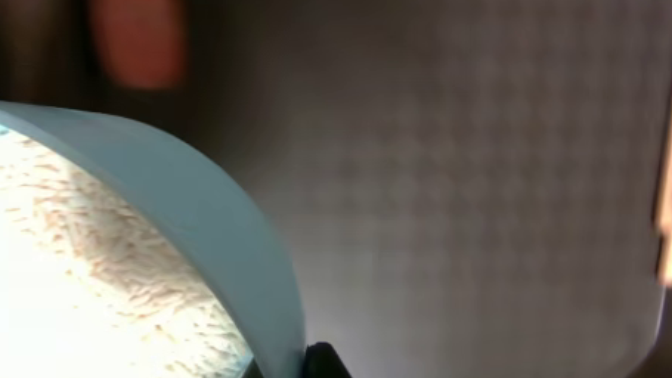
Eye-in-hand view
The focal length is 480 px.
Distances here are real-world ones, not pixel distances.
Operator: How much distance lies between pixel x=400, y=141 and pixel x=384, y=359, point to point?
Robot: Approx. 105 millimeters
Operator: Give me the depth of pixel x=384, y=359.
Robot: Approx. 233 millimeters
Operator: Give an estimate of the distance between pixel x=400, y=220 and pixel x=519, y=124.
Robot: Approx. 69 millimeters
